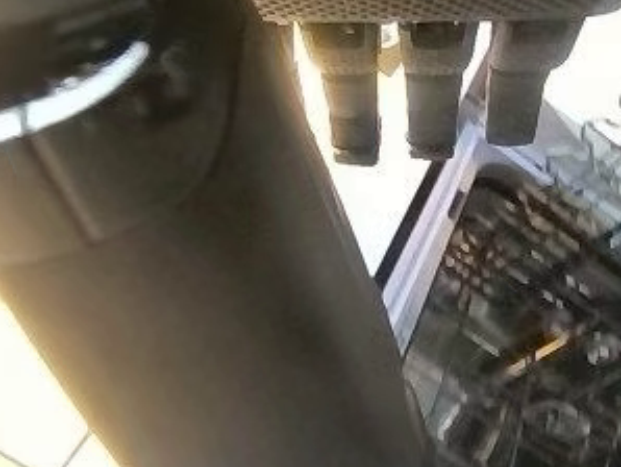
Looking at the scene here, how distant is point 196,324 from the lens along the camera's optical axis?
6.1 cm

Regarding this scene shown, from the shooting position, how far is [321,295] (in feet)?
0.221

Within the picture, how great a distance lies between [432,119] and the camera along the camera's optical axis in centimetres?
16.8

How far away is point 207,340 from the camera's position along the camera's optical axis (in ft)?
0.204

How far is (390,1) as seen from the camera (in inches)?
3.22

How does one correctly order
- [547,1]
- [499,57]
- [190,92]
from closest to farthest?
[190,92] → [547,1] → [499,57]

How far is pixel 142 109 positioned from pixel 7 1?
0.014 m

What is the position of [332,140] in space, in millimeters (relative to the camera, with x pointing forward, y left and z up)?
(168, -6, 25)

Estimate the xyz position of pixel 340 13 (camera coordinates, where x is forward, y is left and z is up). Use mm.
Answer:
(85, -4, 29)

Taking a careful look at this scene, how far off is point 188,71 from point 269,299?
23 millimetres

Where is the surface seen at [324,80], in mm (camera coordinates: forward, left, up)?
(148, -4, 36)

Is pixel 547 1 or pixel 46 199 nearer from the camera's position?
pixel 46 199

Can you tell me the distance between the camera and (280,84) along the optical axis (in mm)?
62

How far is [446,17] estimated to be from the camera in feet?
0.283

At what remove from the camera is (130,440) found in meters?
0.069

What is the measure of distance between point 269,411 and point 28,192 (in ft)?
0.103

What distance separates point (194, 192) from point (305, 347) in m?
0.021

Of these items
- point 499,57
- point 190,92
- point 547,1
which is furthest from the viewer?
point 499,57

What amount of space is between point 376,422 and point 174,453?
2.4 cm

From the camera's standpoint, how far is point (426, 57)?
14.0 cm

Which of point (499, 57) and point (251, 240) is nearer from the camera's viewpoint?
point (251, 240)

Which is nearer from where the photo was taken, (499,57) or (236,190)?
(236,190)
